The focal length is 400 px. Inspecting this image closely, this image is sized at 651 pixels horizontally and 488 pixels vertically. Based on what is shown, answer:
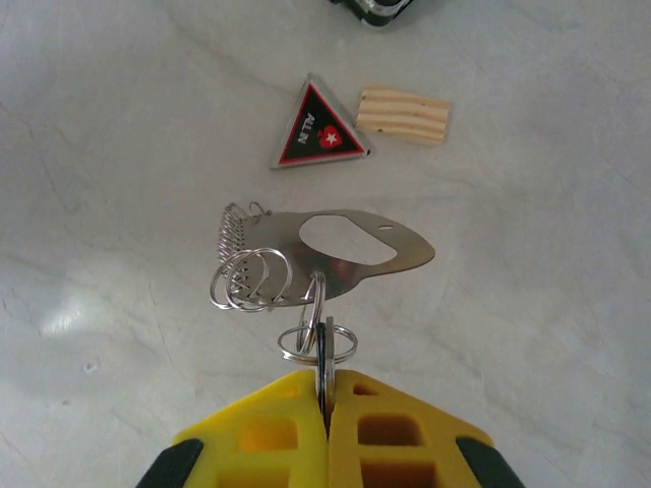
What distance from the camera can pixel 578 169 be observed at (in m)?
0.294

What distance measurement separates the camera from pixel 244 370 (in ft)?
0.900

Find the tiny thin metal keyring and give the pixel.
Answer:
[318,351]

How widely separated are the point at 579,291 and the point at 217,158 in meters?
0.281

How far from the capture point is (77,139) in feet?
0.853

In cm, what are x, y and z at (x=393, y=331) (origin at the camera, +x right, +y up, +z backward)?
(5.1, -6.1, -28.4)

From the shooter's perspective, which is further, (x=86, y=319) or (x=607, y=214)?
(x=607, y=214)

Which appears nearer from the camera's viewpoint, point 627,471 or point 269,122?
point 269,122

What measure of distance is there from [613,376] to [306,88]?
1.025ft

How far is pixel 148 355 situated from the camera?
10.54 inches

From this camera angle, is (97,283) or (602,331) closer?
(97,283)

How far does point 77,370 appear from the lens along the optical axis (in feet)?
0.865

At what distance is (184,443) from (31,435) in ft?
0.913

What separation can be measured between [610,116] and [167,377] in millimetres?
372

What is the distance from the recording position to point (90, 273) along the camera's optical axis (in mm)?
263

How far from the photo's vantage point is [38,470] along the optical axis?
0.863ft

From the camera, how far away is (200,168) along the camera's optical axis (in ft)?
0.879

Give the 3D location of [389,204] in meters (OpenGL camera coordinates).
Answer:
(0.048, 0.029, -0.281)
